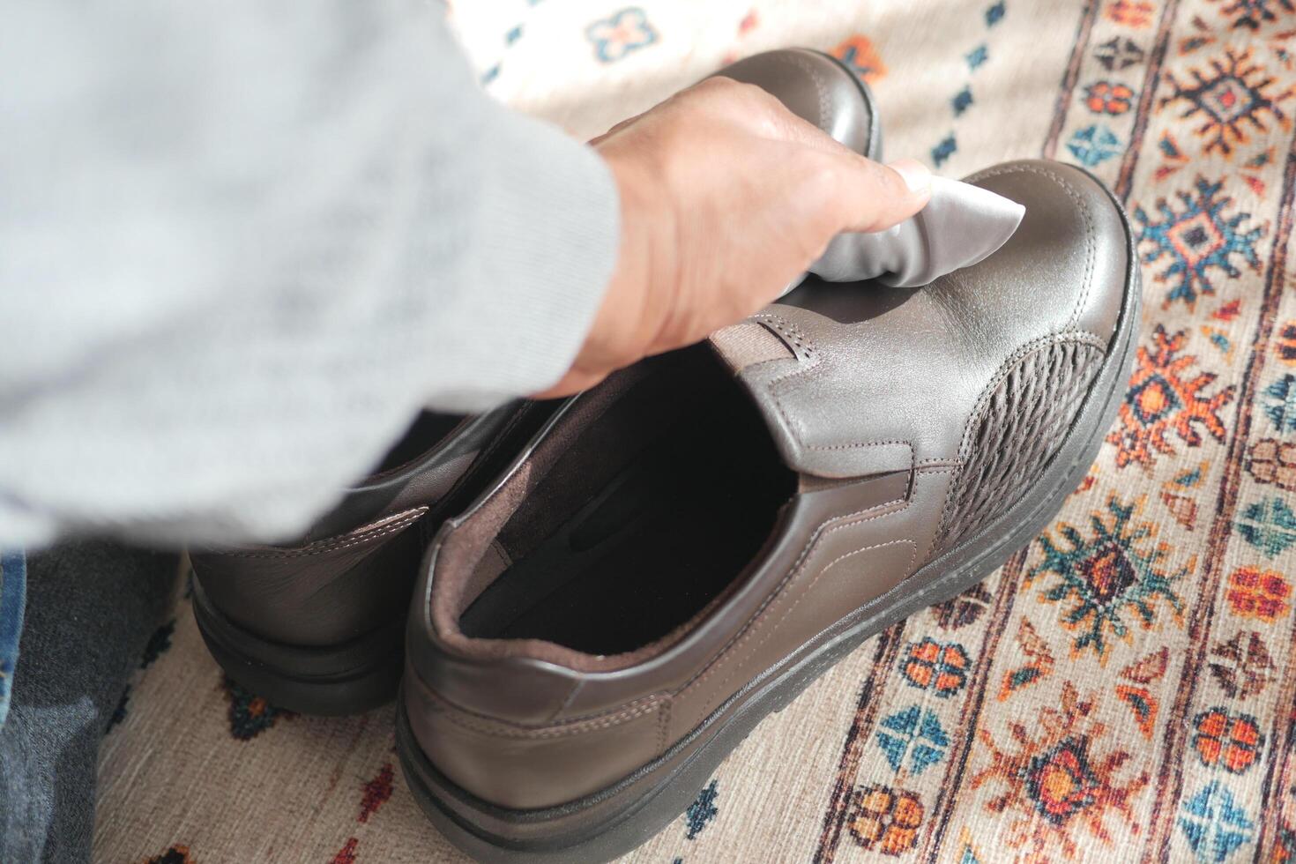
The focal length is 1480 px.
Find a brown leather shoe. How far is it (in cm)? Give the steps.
Position in the image: (393, 516)
Opposite edges: (242, 681), (844, 70)
Apparent span = sqrt((844 - 242)**2 + (681 - 70)**2) = 858 px
Real span ~ 26.0 cm
Depth = focal length * real span / apparent span = 1480 * 26.0 / 858 = 44.8 cm
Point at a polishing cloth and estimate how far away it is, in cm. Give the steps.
Position in the image: (924, 240)
Opposite edges: (789, 286), (1025, 209)
Apparent span = sqrt((1025 - 789)**2 + (286 - 209)**2) = 248 px
Real span ~ 7.5 cm
Depth = focal length * real span / apparent span = 1480 * 7.5 / 248 = 44.8 cm
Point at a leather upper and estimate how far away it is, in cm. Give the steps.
Position in the image: (851, 524)
Opposite edges: (446, 772), (1125, 234)
Apparent span = sqrt((1125 - 446)**2 + (772 - 234)**2) = 866 px
Real span ~ 25.0 cm
Depth = focal length * real span / apparent span = 1480 * 25.0 / 866 = 42.7 cm
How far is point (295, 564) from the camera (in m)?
0.427
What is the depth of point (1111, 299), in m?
0.486
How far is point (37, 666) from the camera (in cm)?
45.8
